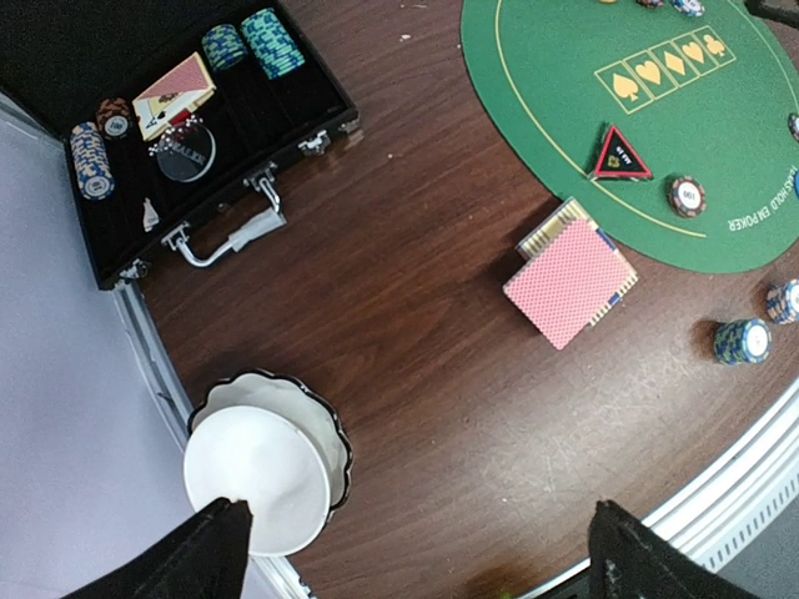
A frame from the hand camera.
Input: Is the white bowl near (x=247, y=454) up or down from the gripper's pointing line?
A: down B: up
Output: A: down
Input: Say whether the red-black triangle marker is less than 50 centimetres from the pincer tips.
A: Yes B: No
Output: A: Yes
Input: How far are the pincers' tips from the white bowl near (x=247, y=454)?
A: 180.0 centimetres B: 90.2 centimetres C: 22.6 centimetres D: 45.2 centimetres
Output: C: 22.6 centimetres
